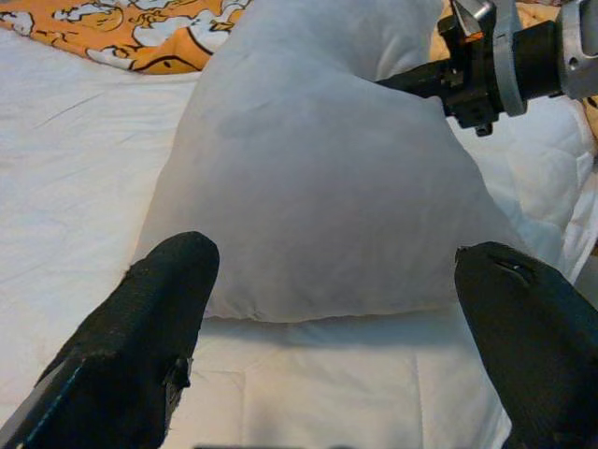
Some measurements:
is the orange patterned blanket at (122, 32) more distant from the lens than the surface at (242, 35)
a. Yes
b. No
a. Yes
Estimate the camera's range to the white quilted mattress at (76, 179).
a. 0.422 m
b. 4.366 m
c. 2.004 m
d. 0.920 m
a. 0.422 m
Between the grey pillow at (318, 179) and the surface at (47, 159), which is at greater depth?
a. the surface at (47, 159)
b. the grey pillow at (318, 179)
a. the surface at (47, 159)
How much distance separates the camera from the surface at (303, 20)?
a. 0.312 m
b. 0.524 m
a. 0.312 m
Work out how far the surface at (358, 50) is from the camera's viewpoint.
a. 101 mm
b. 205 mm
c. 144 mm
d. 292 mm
d. 292 mm
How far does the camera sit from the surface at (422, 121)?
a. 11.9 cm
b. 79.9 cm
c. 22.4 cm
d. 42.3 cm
c. 22.4 cm
